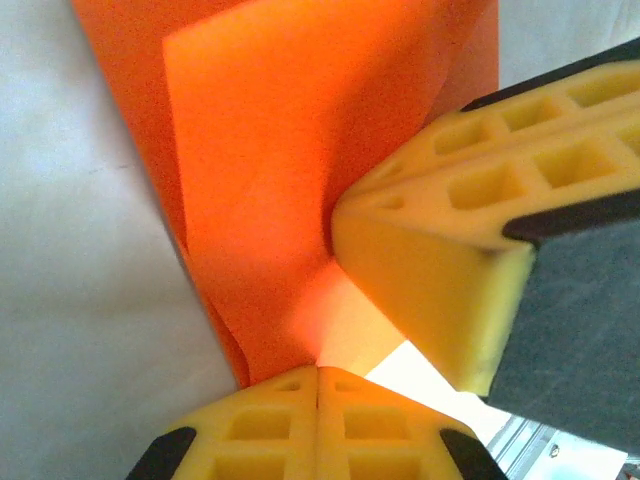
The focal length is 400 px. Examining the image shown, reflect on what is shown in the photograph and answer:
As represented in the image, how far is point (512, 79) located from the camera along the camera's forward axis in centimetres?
11.4

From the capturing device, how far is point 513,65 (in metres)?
0.112

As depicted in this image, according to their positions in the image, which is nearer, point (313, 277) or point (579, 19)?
point (313, 277)

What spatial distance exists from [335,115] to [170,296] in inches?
1.73

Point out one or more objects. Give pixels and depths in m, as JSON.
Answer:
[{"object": "paper", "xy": [261, 181], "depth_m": 0.068}]

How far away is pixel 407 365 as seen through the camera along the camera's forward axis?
0.120 metres

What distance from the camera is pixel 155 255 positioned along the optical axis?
2.43 inches

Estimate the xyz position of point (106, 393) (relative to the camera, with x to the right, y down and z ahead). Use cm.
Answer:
(-3.3, 2.4, 6.3)

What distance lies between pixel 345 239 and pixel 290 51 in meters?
0.035

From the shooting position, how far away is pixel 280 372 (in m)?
0.085

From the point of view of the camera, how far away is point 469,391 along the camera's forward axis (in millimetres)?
66

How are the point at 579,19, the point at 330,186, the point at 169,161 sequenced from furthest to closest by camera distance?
the point at 579,19 → the point at 330,186 → the point at 169,161

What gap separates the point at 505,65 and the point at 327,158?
0.231 feet

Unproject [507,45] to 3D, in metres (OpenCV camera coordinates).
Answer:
(0.054, -0.055, 0.108)

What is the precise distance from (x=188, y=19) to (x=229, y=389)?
65 mm

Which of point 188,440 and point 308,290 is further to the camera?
point 308,290

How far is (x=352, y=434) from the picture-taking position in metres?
0.073

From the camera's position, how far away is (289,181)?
72 millimetres
